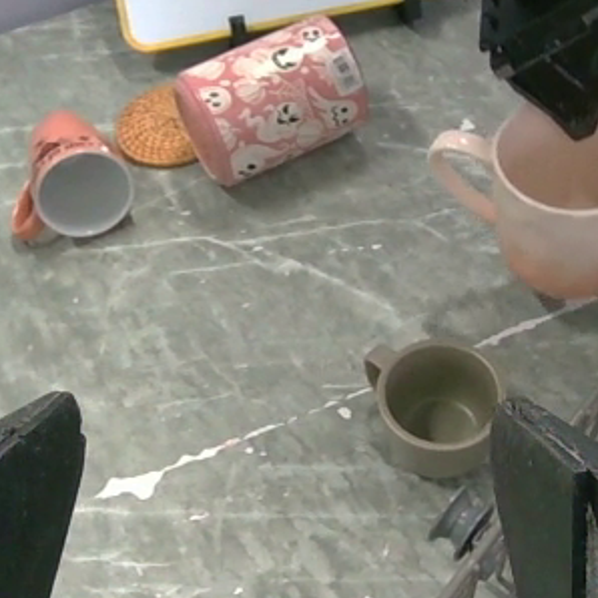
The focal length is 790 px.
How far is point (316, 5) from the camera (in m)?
0.660
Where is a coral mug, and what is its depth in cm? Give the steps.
Pixel: (71, 183)
Opposite edges: (73, 237), (77, 117)
Size in pixels = sqrt((77 - 73)^2 + (237 - 117)^2) = 120 px
Physical size: about 8.6 cm
Distance = focal length * physical size / size in pixels = 790 * 8.6 / 120 = 56.6 cm
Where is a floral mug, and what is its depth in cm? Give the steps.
Pixel: (267, 97)
Opposite edges: (247, 42), (298, 158)
Size in pixels = sqrt((298 - 247)^2 + (158 - 42)^2) = 127 px
Physical size: about 8.6 cm
Distance = focal length * physical size / size in pixels = 790 * 8.6 / 127 = 53.5 cm
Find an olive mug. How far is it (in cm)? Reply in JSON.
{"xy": [440, 404], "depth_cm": 45.0}
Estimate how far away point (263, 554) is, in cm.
42.5
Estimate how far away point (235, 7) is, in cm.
65.8
